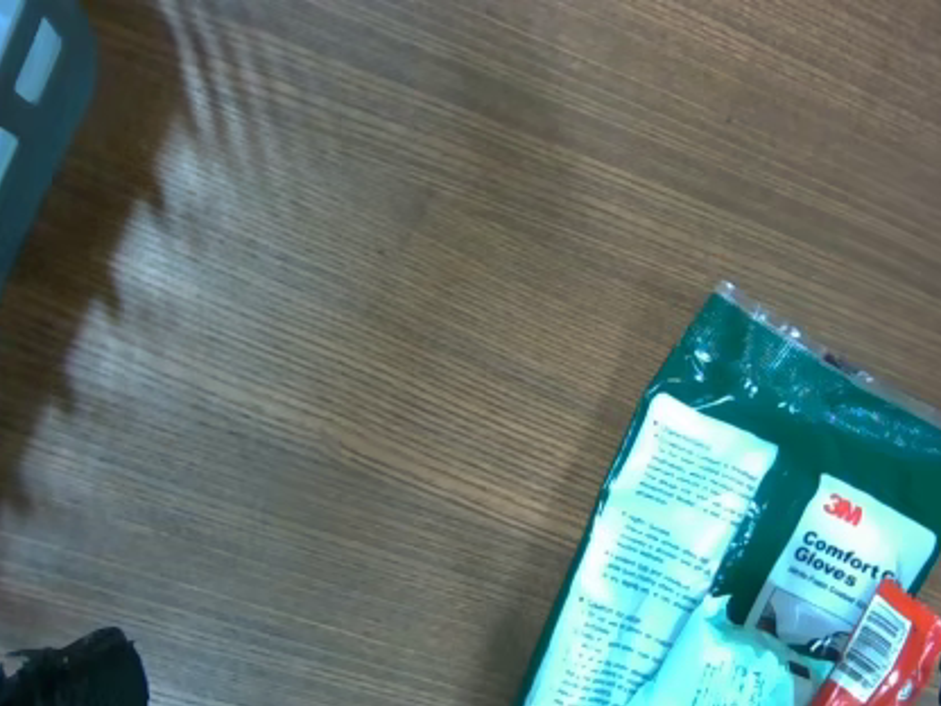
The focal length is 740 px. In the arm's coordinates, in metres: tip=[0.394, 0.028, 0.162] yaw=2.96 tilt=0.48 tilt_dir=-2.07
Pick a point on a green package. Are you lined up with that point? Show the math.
Green package: pixel (788, 478)
Spot straight below the gripper: (479, 500)
Offset right in the image ≈ 0.112 m
Offset up in the image ≈ 0.009 m
Image right, in the arm's axes = (cos(yaw), sin(yaw)) = (cos(2.96), sin(2.96)) = (-0.984, 0.181)
Image up, in the arm's axes = (-sin(yaw), cos(yaw)) = (-0.181, -0.984)
Move = offset right × image right + offset up × image up = 0.112 × (-0.984, 0.181) + 0.009 × (-0.181, -0.984) = (-0.112, 0.011) m
Target = tip + move = (0.394, 0.028) + (-0.112, 0.011) = (0.282, 0.039) m
Distance to move = √((-0.112)² + 0.011²) = 0.113 m
Lined up (within 0.02 m)? 0.113 ≥ 0.02, so no
